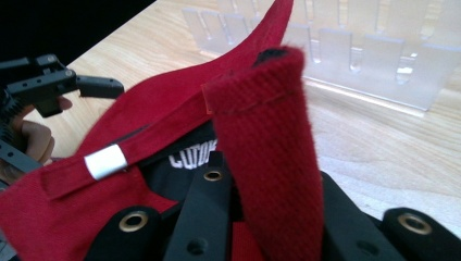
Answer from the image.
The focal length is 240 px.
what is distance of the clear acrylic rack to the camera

The clear acrylic rack sits about 182 millimetres away.

